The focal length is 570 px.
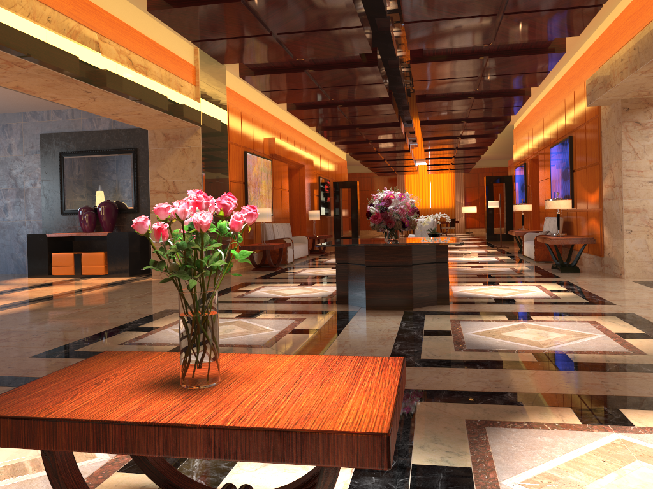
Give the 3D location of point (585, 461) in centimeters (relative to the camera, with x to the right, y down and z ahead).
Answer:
(107, 99, 233)

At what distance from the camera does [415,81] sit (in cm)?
944

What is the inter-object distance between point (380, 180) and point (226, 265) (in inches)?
1276

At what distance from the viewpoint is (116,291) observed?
8.52 m

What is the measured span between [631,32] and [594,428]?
7.12 meters

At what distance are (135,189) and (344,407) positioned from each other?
10.9m

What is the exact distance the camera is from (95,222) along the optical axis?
1129cm

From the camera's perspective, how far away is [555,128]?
1299 centimetres

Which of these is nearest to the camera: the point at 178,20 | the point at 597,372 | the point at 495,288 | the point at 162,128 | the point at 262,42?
the point at 597,372

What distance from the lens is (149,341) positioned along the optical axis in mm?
4903

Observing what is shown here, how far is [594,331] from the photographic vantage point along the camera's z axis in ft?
16.0

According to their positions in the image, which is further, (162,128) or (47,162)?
(47,162)

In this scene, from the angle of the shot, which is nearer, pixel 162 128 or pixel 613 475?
pixel 613 475

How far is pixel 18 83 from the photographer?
675 cm

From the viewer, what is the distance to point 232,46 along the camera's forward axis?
7.29m

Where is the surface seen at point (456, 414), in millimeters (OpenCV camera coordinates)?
(673, 997, 2916)

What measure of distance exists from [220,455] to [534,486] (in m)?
1.36

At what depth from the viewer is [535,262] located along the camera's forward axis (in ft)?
39.3

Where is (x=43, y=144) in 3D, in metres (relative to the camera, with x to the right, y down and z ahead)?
(-5.99, -1.63, 11.95)

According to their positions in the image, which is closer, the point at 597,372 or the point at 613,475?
the point at 613,475

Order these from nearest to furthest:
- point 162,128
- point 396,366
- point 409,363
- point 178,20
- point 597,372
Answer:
point 396,366 < point 597,372 < point 409,363 < point 178,20 < point 162,128

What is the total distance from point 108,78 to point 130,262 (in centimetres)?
448

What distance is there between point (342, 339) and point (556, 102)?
1028cm
